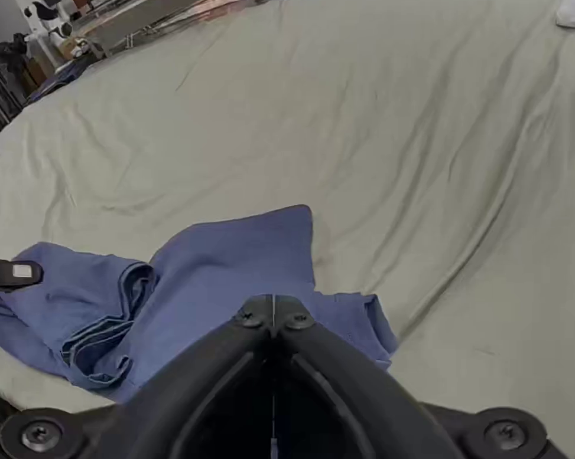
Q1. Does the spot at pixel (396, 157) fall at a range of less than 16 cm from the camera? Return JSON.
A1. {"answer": false}

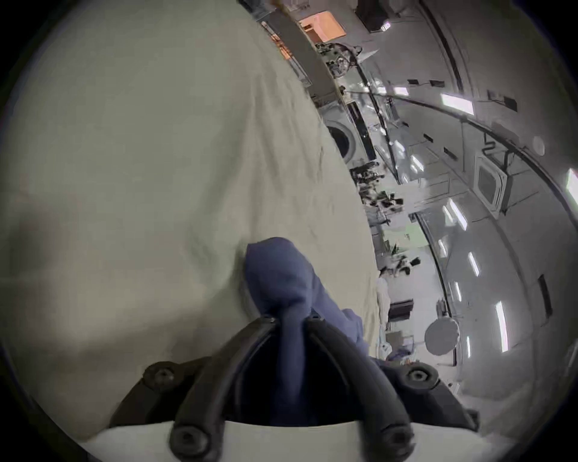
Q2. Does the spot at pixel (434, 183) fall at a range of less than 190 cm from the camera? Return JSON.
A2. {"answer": false}

